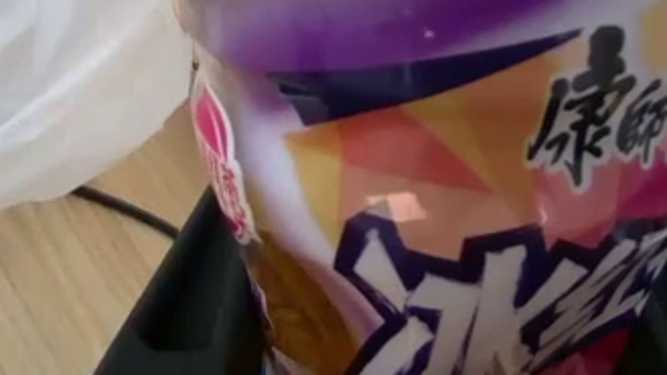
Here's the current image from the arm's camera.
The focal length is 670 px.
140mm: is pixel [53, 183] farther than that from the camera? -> yes
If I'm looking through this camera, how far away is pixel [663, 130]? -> 64mm
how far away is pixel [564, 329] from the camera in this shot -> 75mm
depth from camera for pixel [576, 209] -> 65mm
